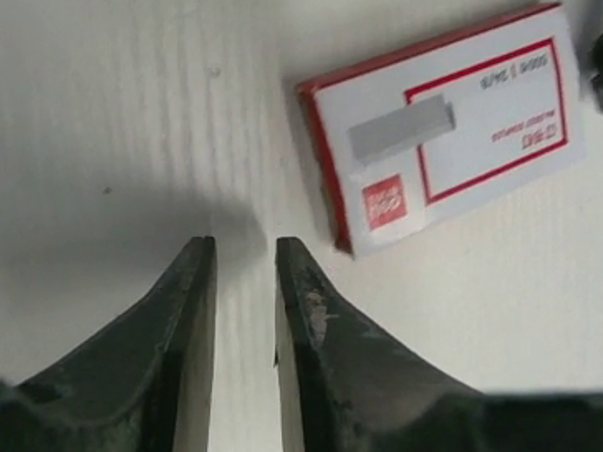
<question>Estimate depth: the white-and-red box. Give it in centimeters. Round it. Say it as you would aloud.</question>
<answer>sixteen centimetres</answer>
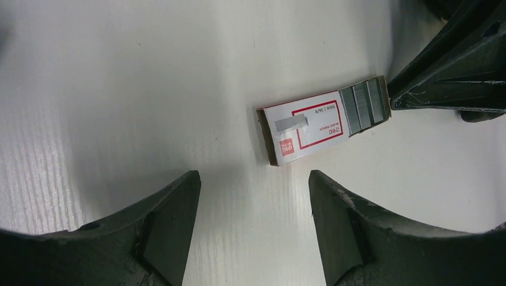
<question>Estimate depth: the box. Give it in centimeters. Round it. Say it as you would aloud.</question>
<answer>eighteen centimetres</answer>
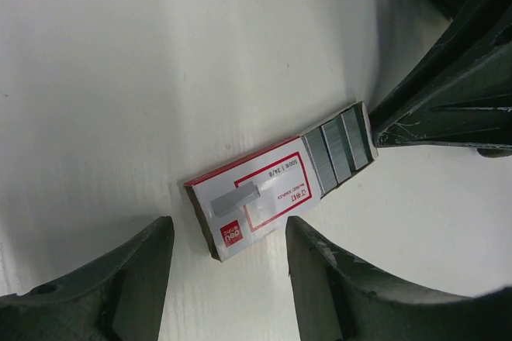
<question>Estimate depth: the white-and-red box. Give it in centimeters. Round it. Say it as you would aloud.</question>
<answer>seventeen centimetres</answer>
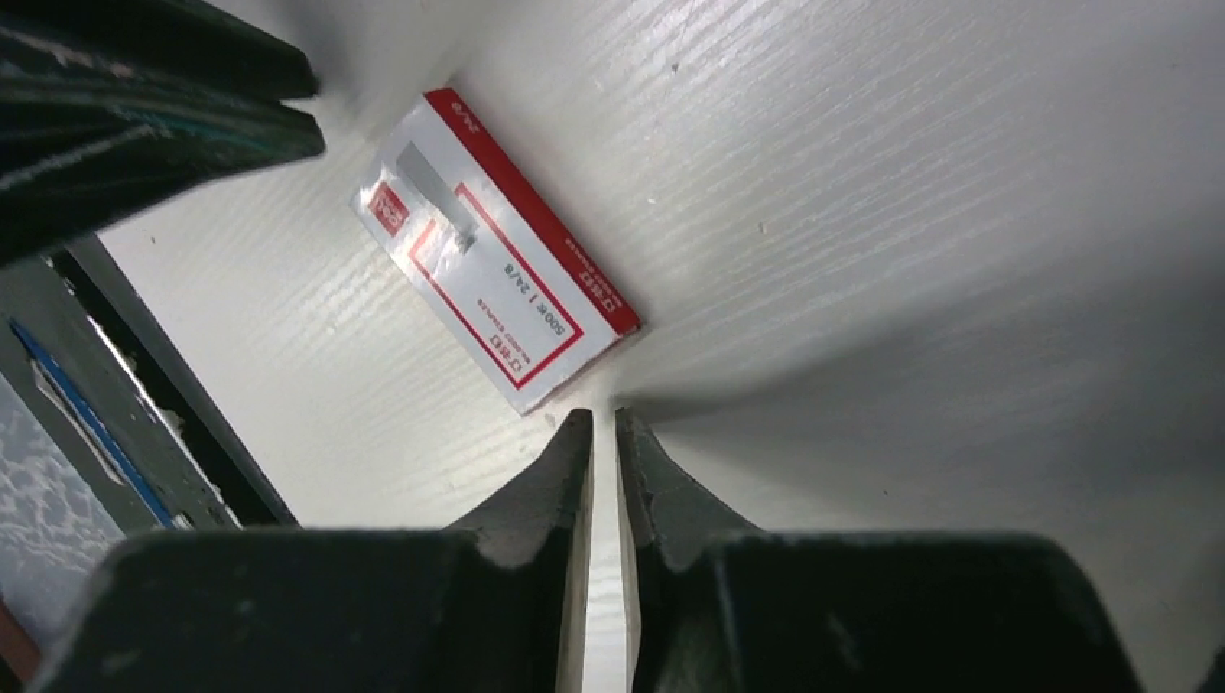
<question>Estimate depth: the white-and-red box. Give it in centimeters. Round it. Say it as you would aloud.</question>
<answer>fourteen centimetres</answer>
